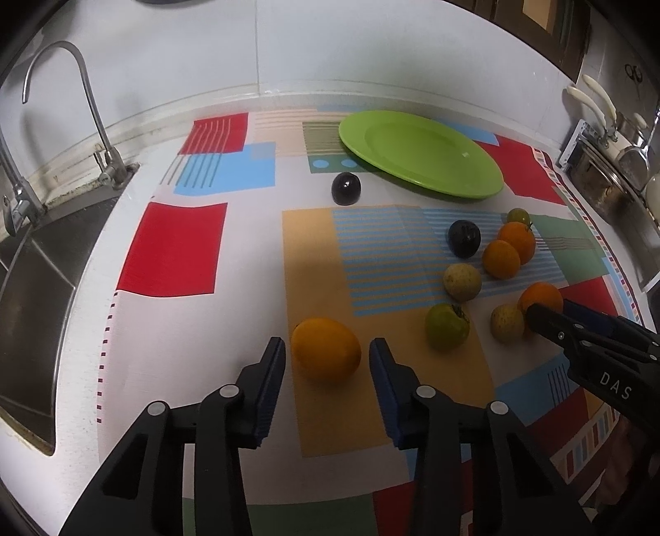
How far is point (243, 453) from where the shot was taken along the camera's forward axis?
0.106 m

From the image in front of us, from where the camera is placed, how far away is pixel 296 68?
0.877 ft

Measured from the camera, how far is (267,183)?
22.6cm

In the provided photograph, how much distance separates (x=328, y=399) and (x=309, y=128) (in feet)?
1.038

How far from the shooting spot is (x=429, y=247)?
192 millimetres

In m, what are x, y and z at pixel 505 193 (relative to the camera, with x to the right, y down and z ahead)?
(0.235, -0.114, 0.259)

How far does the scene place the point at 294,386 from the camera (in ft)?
0.427

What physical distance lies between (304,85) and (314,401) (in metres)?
0.392

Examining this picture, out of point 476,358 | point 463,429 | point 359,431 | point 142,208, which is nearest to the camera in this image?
point 463,429

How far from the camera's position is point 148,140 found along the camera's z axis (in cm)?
28.8

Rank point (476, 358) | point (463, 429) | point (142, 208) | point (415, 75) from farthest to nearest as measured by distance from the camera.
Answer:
1. point (415, 75)
2. point (142, 208)
3. point (476, 358)
4. point (463, 429)

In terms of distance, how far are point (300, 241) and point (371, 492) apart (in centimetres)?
17.2

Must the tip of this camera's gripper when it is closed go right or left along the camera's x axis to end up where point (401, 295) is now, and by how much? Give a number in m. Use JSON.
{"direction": "right", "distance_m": 0.051}

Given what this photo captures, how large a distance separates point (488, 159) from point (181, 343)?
40.0 cm

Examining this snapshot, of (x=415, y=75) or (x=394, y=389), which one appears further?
(x=415, y=75)

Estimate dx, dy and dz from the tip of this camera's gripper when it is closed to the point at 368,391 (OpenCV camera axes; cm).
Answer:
(2.3, 2.7, 0.0)

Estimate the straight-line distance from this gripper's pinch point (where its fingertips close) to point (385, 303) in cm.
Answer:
5.3

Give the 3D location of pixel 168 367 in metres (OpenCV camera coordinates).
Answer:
(-0.097, 0.054, 0.127)

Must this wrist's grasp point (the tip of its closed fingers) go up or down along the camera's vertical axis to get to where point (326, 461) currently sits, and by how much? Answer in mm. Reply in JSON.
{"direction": "down", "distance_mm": 60}

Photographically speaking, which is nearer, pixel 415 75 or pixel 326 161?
pixel 326 161

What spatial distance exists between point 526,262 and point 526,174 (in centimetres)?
27.1

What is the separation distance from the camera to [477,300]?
16.7 cm

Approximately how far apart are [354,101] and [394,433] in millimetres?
402

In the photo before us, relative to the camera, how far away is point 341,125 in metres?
0.269

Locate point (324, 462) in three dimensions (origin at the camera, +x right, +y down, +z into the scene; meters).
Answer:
(-0.001, 0.095, 0.107)

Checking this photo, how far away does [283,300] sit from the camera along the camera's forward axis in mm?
159

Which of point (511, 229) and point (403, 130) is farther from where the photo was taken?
point (403, 130)
